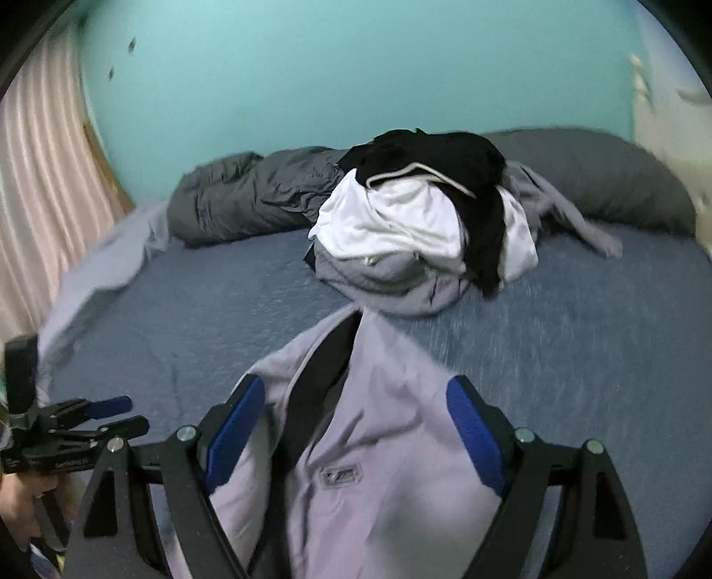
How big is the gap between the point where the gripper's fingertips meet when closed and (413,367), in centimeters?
15.8

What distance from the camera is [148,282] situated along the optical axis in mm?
755

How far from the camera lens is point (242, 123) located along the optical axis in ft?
2.813

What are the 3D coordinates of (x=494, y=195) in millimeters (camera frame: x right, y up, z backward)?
(226, 182, -381)

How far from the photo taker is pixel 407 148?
1.375ft

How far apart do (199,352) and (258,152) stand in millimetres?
869

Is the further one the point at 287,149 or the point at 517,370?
the point at 287,149

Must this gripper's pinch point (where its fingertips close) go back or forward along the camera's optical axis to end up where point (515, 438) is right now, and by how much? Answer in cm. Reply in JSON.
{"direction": "back", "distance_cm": 6.1}

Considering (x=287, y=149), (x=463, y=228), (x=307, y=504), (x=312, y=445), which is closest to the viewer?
(x=307, y=504)

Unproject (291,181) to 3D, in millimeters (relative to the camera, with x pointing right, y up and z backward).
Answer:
(-167, 324, -643)

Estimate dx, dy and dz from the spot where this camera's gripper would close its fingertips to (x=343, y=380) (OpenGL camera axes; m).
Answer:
(-0.016, -0.053, -0.194)

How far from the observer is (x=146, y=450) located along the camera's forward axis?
6.1 centimetres

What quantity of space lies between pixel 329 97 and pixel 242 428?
3.333 ft

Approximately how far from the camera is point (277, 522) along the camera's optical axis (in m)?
0.221

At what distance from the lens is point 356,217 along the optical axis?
44.0 centimetres

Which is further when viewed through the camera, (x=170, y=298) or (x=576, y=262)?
(x=170, y=298)

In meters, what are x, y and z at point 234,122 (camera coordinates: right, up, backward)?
(-0.498, 0.756, -0.857)

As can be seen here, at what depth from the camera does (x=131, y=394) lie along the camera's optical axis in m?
0.410

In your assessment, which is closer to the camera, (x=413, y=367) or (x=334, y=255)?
(x=413, y=367)

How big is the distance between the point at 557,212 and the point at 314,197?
558 millimetres

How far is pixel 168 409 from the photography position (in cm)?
37.4

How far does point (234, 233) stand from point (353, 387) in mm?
652

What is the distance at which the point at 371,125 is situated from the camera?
2.604 feet

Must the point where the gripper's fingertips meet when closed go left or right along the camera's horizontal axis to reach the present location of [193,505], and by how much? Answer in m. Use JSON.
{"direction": "left", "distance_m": 0.041}

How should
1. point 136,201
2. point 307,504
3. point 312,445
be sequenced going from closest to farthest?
point 307,504 → point 312,445 → point 136,201

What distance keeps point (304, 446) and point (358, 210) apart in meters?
0.359

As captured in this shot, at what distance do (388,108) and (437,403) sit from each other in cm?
90.2
